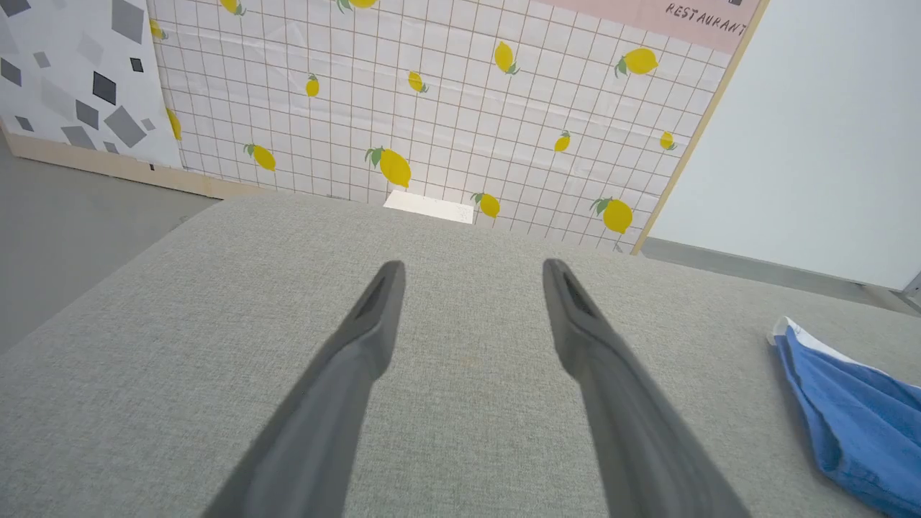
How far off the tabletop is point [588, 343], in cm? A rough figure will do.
13
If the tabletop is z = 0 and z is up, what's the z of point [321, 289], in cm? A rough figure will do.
0
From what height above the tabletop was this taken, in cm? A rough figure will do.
20
